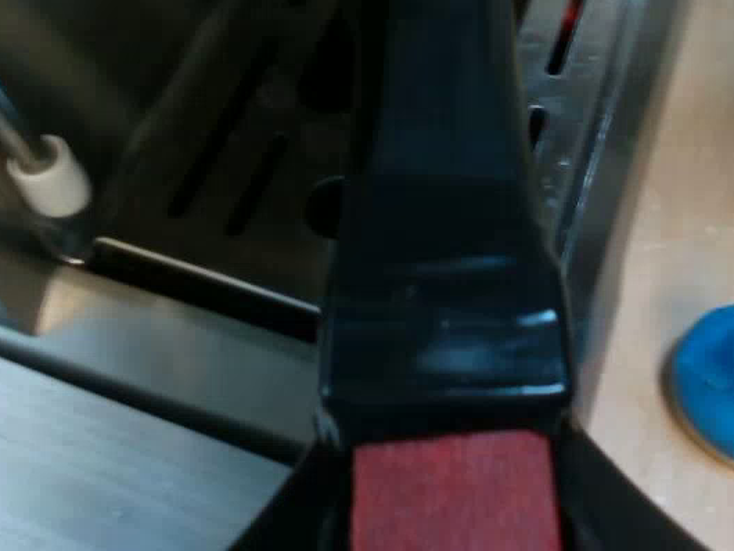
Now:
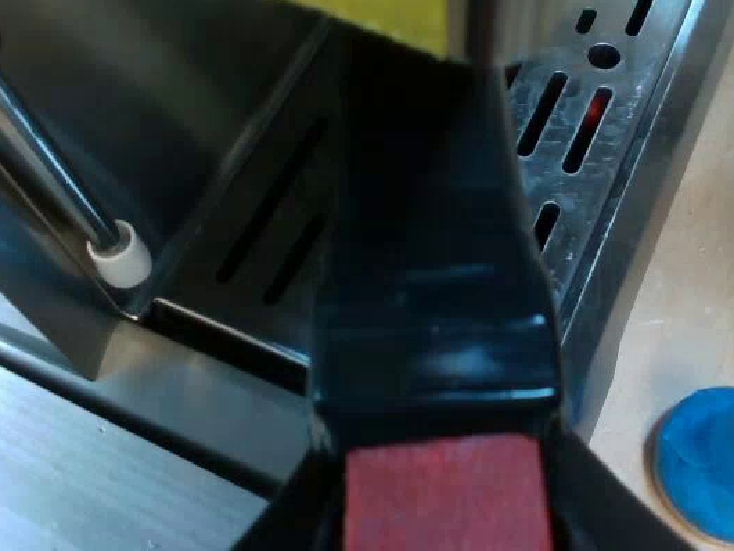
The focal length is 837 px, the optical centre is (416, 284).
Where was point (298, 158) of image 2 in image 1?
[253, 81]
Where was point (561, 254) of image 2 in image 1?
[555, 159]
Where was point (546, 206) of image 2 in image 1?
[534, 111]
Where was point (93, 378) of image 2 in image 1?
[35, 334]
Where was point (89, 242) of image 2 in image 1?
[9, 160]
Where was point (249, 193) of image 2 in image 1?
[202, 121]
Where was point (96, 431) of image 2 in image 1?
[43, 393]
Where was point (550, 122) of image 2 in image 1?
[526, 25]
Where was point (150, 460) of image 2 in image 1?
[109, 419]
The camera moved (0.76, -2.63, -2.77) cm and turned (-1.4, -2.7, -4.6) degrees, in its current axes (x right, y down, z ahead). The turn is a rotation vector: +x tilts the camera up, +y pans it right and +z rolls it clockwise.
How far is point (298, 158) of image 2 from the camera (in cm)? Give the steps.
Match in image 1: (253, 81)
Lens distortion: small
With the camera's turn undone = (253, 81) rotated by (1.4, 2.7, 4.6) degrees = (310, 50)
Parallax in y = 50 - 158 = -108 px
Pixels from centre = 50 - 284 = -234 px
Depth = (focal length × move down - pixels from centre × move ahead) / parallax = (837 × (-2.63) - (-234) × (-2.77)) / (-108) = (-2201.31 - 648.18) / (-108) = -2849.49 / (-108) = 26.4 cm
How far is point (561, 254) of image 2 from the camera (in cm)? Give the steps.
Match in image 1: (555, 159)
Lens distortion: small
With the camera's turn undone = (555, 159) rotated by (1.4, 2.7, 4.6) degrees = (607, 150)
Parallax in y = 150 - 254 = -104 px
Pixels from centre = 150 - 284 = -134 px
Depth = (focal length × move down - pixels from centre × move ahead) / parallax = (837 × (-2.63) - (-134) × (-2.77)) / (-104) = (-2201.31 - 371.18) / (-104) = -2572.49 / (-104) = 24.7 cm
